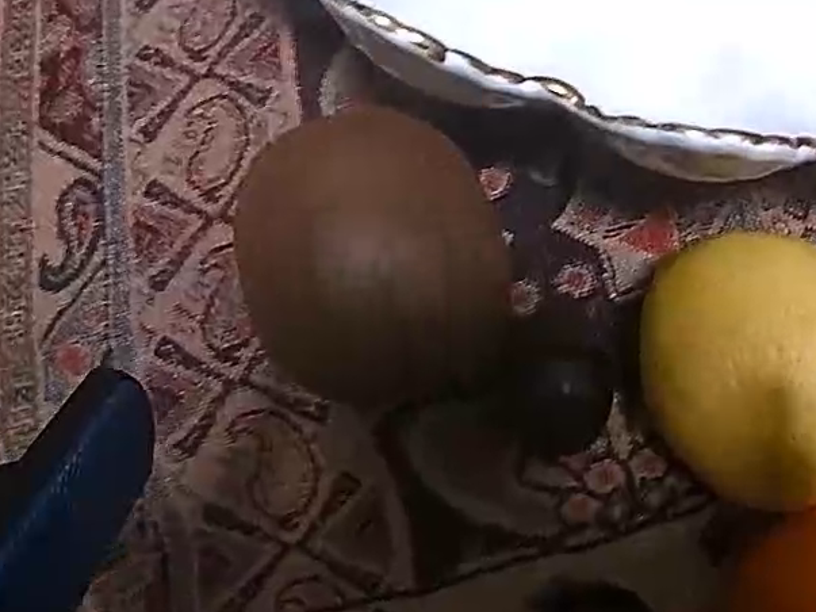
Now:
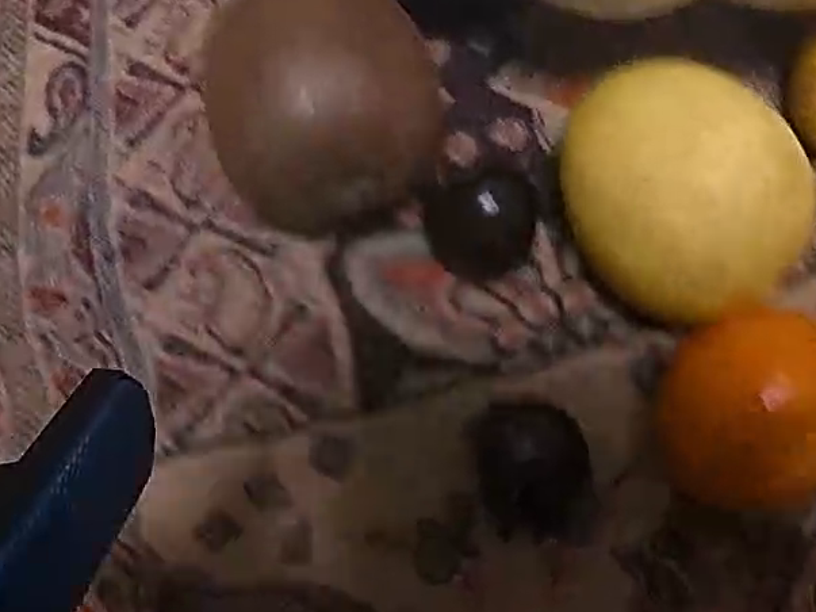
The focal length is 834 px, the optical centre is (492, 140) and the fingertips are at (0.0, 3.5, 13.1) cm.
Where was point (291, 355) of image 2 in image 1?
[342, 529]
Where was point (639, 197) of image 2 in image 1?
[718, 373]
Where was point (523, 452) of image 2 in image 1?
out of view
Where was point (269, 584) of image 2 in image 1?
out of view
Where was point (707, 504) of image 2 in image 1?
out of view
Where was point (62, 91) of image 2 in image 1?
[75, 214]
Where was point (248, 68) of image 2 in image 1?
[287, 225]
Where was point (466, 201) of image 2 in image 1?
[534, 377]
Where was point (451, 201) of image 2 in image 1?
[517, 374]
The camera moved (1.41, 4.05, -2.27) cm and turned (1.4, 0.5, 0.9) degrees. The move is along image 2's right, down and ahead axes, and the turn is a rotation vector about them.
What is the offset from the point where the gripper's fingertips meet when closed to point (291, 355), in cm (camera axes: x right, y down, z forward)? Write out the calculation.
In image 1: (342, 529)
Lens distortion: too large to triangulate
Estimated depth ≈ 19.0 cm
Right of the camera ≈ -4.8 cm
Down from the camera ≈ 5.1 cm
From the fingertips = (right, down, depth) - fingertips = (-4.8, 5.1, 19.0) - (0.0, 3.5, 13.1) = (-4.8, 1.6, 5.9) cm
Is that point where the fingertips would close? no
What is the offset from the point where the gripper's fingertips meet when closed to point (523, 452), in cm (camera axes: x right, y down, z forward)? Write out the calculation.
In image 1: out of view, so can't triangulate
Estimated depth ≈ 16.2 cm
Right of the camera ≈ 0.6 cm
Down from the camera ≈ 6.4 cm
From the fingertips = (right, down, depth) - fingertips = (0.6, 6.4, 16.2) - (0.0, 3.5, 13.1) = (0.6, 2.9, 3.1) cm
Is that point where the fingertips would close? no
